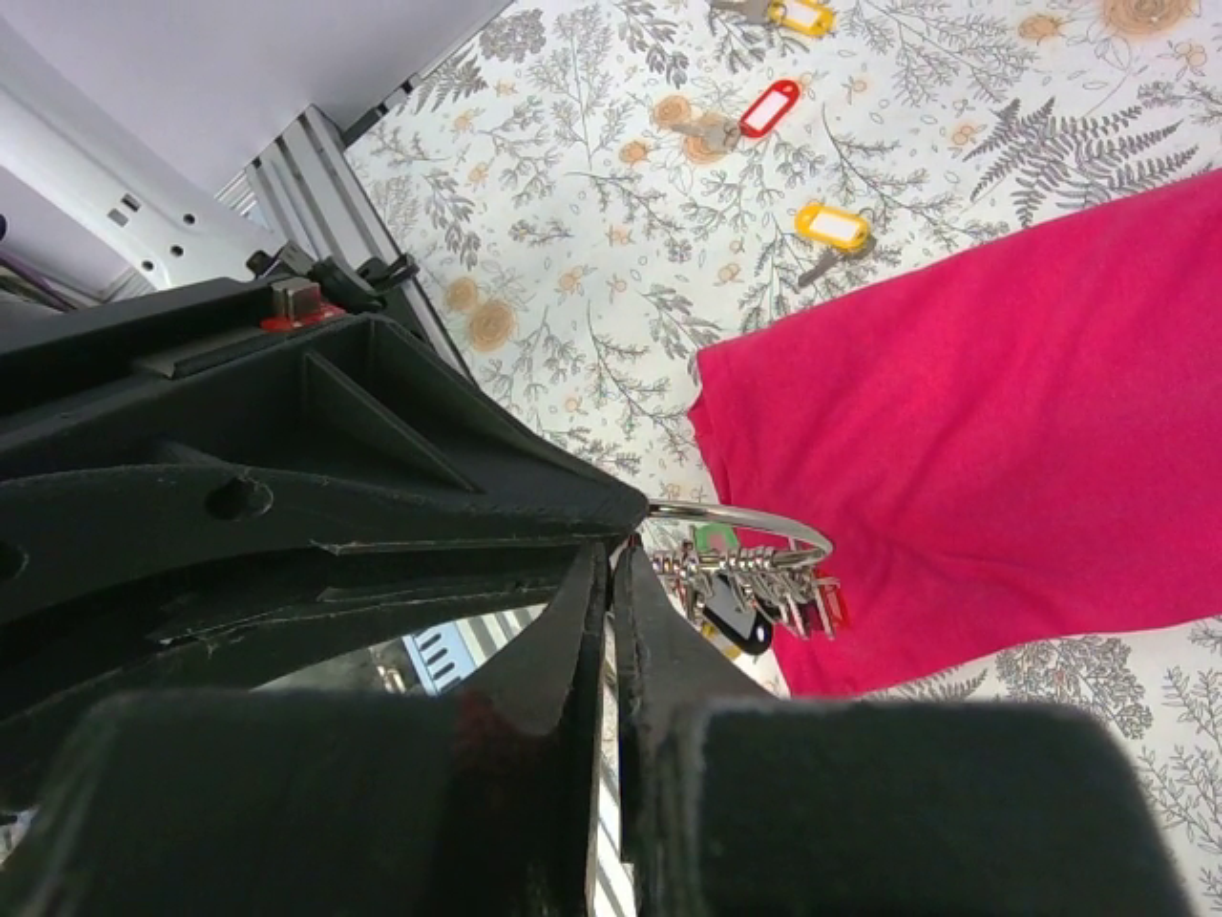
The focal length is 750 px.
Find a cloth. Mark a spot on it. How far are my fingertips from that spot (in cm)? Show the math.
Where the fingertips would meet: at (614, 560), depth ~ 14.9 cm
Cloth: at (995, 421), depth ~ 38.8 cm
Forward = object depth - fingertip depth = 38.8 - 14.9 = 23.9 cm
Right of the fingertips ~ 19.8 cm
Down from the fingertips ~ -4.3 cm
Distance = sqrt(forward**2 + right**2 + down**2) = sqrt(23.9**2 + 19.8**2 + (-4.3)**2) = 31.3 cm
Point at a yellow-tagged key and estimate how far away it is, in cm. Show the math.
Position in the image: (825, 224)
Opposite edges: (796, 215), (867, 238)
Size in the image = sqrt((867 - 796)**2 + (238 - 215)**2) = 75 px
Actual size ~ 4.8 cm
Distance = focal length * actual size / size in the image = 750 * 4.8 / 75 = 48.0 cm
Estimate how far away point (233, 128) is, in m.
0.671
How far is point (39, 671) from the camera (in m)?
0.116
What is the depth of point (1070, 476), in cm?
36.8
